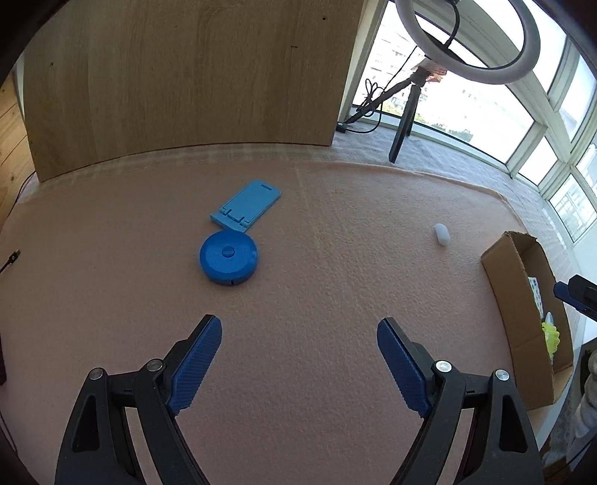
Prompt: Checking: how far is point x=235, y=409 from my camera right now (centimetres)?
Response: Approx. 13.2 cm.

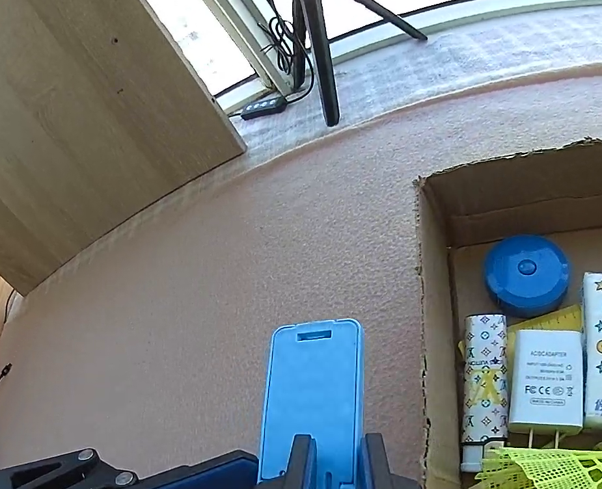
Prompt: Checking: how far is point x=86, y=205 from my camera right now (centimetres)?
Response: Approx. 52.7 cm.

